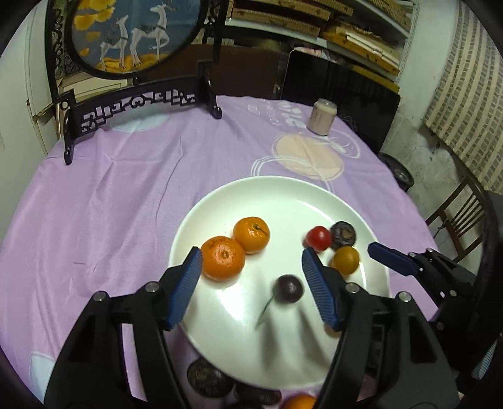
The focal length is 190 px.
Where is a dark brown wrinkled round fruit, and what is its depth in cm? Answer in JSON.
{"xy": [343, 232], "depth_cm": 23.0}
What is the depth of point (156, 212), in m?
0.23
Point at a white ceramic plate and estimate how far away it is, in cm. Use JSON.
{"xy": [289, 352], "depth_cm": 14.4}
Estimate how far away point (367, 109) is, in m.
1.09
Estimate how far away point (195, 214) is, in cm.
20.5
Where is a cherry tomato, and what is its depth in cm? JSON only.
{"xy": [318, 238], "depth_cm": 21.5}
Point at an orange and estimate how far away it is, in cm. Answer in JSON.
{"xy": [250, 232], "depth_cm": 19.5}
